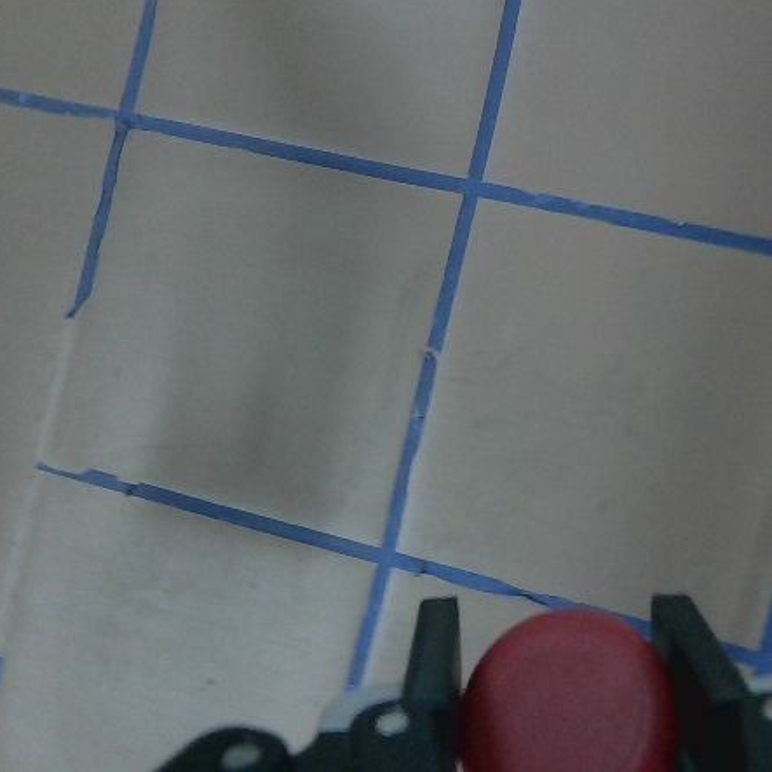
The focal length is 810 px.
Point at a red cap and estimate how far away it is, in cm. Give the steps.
Location: (568, 694)
Edge pixels: (466, 690), (670, 690)
Span in pixels = 670 - 466 = 204 px
True span ~ 3.5 cm
Distance = focal length * true span / span in pixels = 810 * 3.5 / 204 = 13.9 cm
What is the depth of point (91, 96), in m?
0.546
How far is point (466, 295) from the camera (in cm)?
50.7
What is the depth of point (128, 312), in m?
0.540
